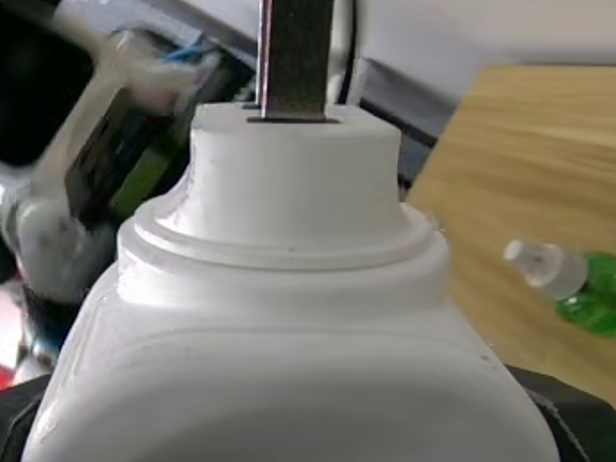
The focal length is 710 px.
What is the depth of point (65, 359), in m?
0.078
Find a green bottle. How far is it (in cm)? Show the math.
Location: (602, 294)
Opposite edges: (559, 314), (587, 254)
Apparent size = sqrt((587 - 559)**2 + (314 - 254)**2) = 66 px
Physical size ~ 3.7 cm
Depth = focal length * physical size / apparent size = 710 * 3.7 / 66 = 39.8 cm
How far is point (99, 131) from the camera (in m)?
0.203
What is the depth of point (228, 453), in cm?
6.6
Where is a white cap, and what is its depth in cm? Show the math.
Location: (554, 271)
Opposite edges: (504, 252), (584, 282)
Apparent size = sqrt((584 - 504)**2 + (282 - 252)**2) = 85 px
Physical size ~ 4.5 cm
Depth = focal length * physical size / apparent size = 710 * 4.5 / 85 = 37.6 cm
